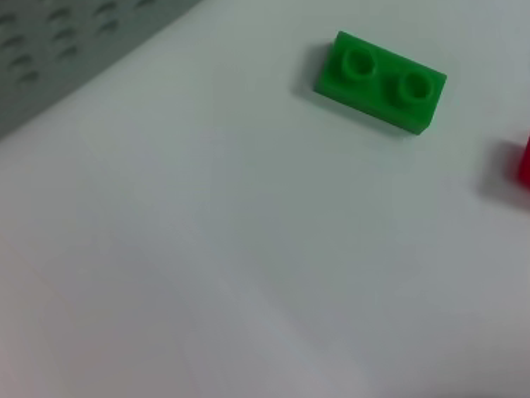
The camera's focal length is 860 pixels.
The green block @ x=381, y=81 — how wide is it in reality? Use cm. roughly 1.8 centimeters
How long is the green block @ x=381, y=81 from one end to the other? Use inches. roughly 1.2 inches
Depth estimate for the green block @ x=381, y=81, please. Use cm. roughly 22.5 centimeters
